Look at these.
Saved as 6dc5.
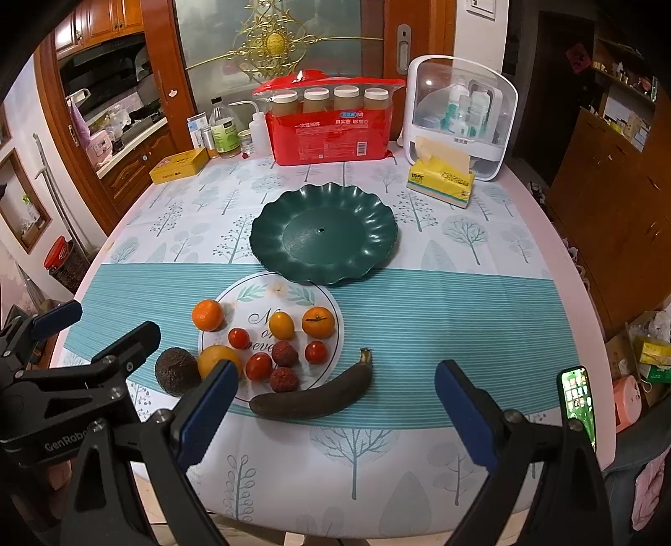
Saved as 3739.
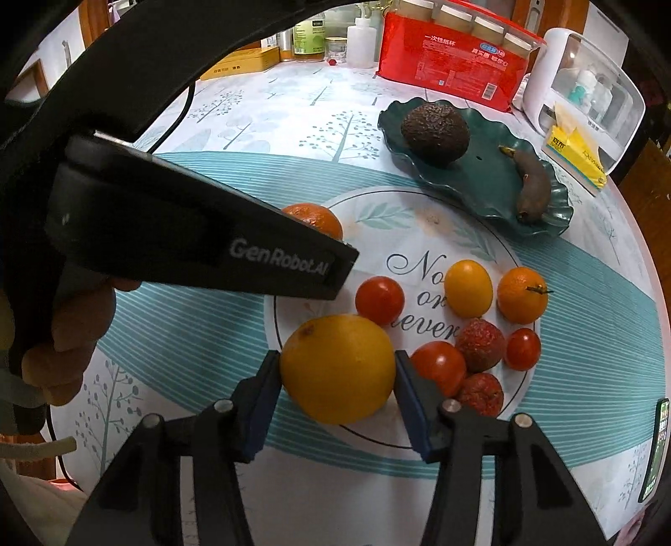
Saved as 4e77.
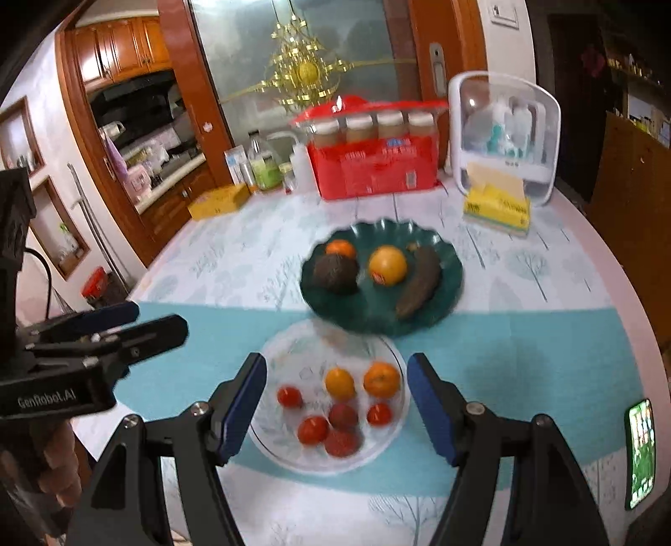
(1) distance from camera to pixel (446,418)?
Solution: 2.9in
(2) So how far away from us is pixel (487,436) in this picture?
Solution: 2.4in
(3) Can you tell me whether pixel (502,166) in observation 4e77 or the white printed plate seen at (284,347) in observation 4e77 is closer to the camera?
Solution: The white printed plate seen at (284,347) in observation 4e77
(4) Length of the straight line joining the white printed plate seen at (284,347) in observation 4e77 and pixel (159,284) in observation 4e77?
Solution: 15.8in
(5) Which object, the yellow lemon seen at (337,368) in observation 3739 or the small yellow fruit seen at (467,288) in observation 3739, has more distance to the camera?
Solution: The small yellow fruit
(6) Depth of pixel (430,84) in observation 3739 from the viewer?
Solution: 13.6in
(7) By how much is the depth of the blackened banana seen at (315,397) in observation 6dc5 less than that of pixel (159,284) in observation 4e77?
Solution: 10.0in
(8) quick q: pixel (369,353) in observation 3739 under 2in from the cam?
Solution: No
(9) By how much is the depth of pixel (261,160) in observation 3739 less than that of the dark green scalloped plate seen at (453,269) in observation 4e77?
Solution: 4.9in
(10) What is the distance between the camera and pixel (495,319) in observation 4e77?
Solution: 11.7in
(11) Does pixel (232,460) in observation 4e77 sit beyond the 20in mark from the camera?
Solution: No
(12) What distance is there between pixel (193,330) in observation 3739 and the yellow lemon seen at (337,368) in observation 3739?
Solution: 4.2in
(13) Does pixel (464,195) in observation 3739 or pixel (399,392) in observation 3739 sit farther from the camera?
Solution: Pixel (464,195) in observation 3739
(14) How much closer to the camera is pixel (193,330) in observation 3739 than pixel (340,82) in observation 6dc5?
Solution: 10.9in
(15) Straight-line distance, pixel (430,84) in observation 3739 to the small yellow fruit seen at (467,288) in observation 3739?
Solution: 17.7in
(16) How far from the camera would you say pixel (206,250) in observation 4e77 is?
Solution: 22.0in
